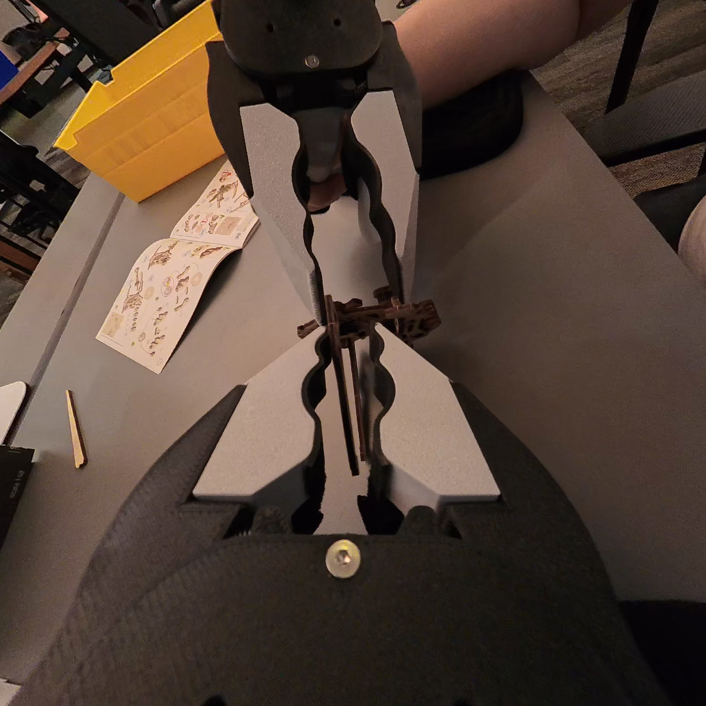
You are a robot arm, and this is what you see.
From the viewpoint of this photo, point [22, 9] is 223.0 cm away.
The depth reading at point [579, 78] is 123.6 cm.
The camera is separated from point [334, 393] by 20.2 cm.
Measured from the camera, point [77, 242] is 49.2 cm away.
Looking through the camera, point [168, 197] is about 43.9 cm away.
